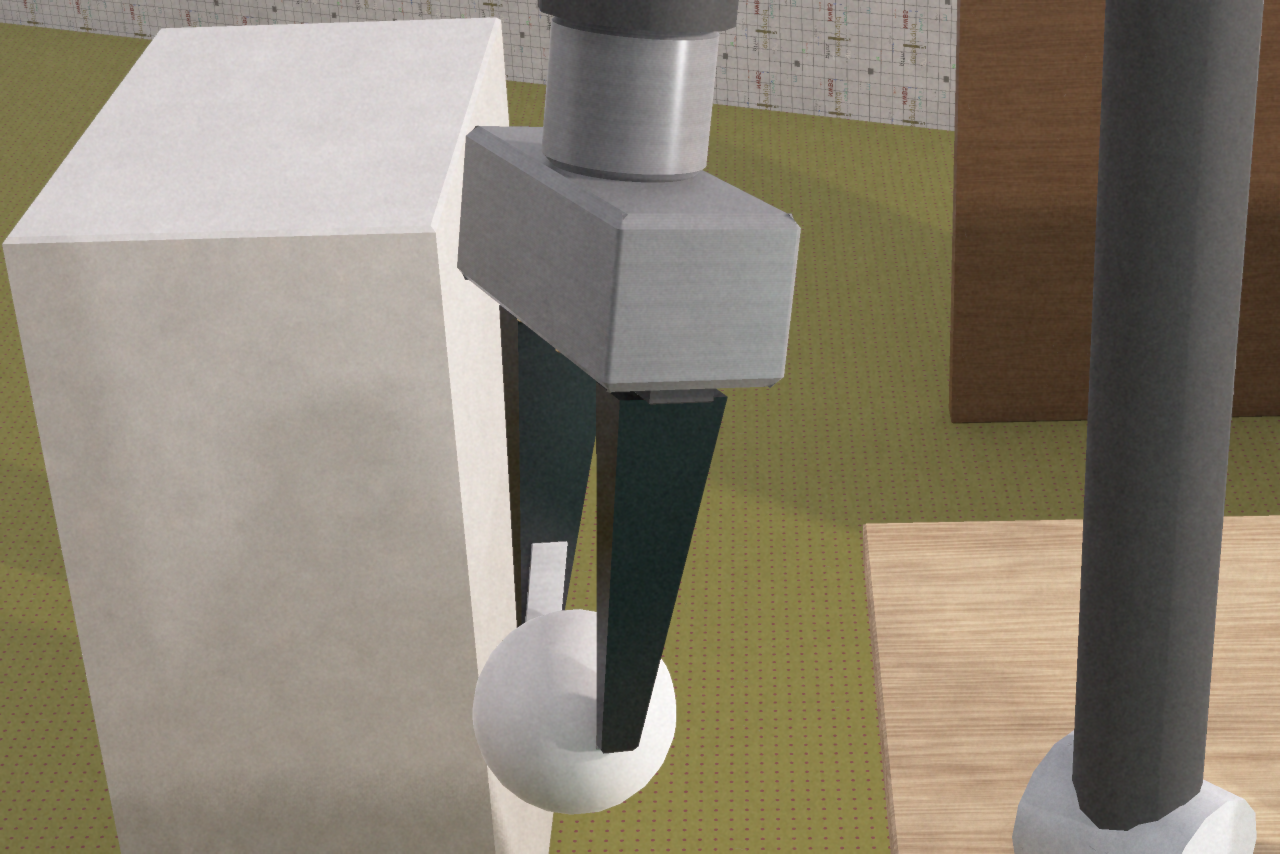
### If I'm looking through this camera, how far away is the point at (31, 405)?
approx. 11 ft

### If I'm looking through this camera, how far away is the ball located at (559, 719)?
approx. 2 ft

### If I'm looking through this camera, how far away is the point at (1095, 92)?
approx. 10 ft

### If I'm looking through this camera, how far away is the point at (1111, 477)?
approx. 3 ft

### If I'm looking through this camera, how far away is the point at (7, 122)?
approx. 15 ft

